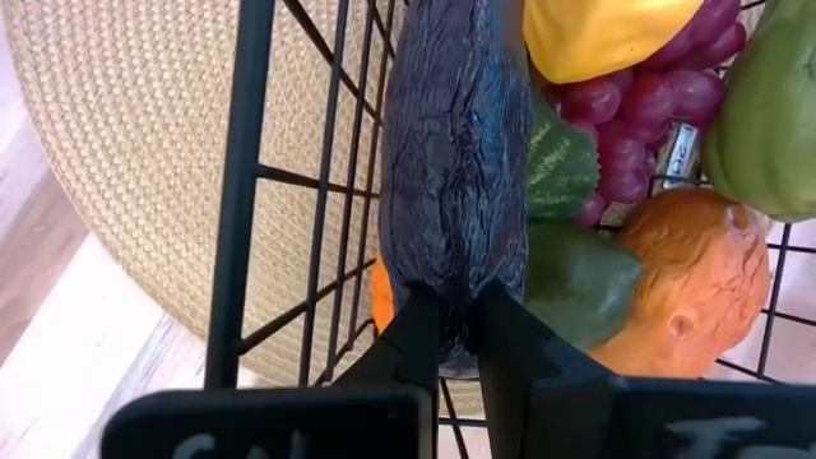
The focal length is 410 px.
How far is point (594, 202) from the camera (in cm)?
15.9
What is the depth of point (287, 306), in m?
0.189
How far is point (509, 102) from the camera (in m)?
0.098
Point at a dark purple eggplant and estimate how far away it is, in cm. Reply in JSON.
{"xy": [457, 115], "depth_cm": 9.4}
